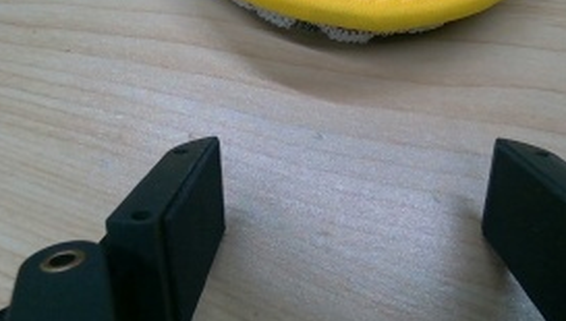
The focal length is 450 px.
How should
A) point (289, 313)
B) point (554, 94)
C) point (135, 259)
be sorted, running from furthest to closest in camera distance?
point (554, 94), point (289, 313), point (135, 259)

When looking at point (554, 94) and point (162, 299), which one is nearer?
point (162, 299)

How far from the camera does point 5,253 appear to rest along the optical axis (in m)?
0.112

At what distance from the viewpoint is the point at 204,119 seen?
12.6 cm

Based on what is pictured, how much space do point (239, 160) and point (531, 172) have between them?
0.070 metres

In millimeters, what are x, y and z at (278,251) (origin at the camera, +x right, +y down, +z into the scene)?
(-1, 21, 107)

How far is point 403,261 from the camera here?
103 mm

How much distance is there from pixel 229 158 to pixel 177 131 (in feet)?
0.055

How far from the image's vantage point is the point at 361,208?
11.0 centimetres

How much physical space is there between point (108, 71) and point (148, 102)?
1.7 cm

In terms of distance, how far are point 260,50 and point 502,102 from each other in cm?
7.2

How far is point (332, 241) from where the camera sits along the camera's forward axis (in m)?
0.107

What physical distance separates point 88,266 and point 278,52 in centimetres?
8.9

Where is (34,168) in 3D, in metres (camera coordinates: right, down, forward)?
(-0.065, 0.002, 0.123)

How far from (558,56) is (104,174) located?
133 millimetres

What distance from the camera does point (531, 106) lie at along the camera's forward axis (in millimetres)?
120

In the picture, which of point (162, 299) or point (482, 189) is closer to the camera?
point (162, 299)

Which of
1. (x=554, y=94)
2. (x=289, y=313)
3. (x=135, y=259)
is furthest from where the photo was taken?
(x=554, y=94)

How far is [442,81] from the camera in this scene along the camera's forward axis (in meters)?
0.126

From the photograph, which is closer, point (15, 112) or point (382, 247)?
point (382, 247)

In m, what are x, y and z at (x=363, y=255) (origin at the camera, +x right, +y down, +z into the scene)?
(0.019, 0.022, 0.105)

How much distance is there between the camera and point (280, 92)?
0.128m

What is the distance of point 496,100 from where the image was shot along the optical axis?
12.2cm
